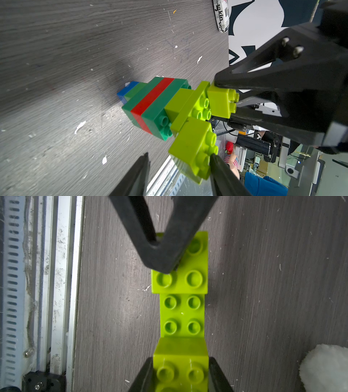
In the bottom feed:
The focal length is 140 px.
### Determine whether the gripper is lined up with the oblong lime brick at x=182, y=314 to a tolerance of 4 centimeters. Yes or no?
yes

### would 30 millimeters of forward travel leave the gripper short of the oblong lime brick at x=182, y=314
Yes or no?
no

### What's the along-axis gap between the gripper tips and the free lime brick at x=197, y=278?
~0.008 meters

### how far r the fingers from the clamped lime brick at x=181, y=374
~0.017 meters

